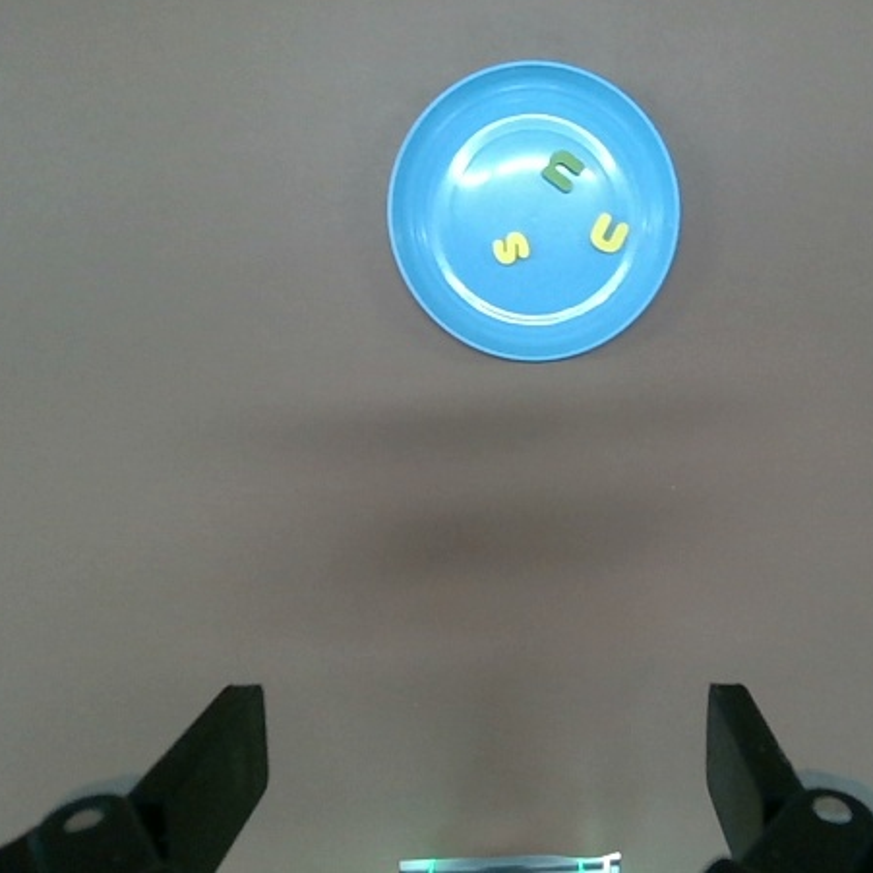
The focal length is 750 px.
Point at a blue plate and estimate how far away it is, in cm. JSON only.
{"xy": [533, 194], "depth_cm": 52.2}
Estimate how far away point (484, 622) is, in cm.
60.2
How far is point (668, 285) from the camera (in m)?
0.544
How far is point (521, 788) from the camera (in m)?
0.640
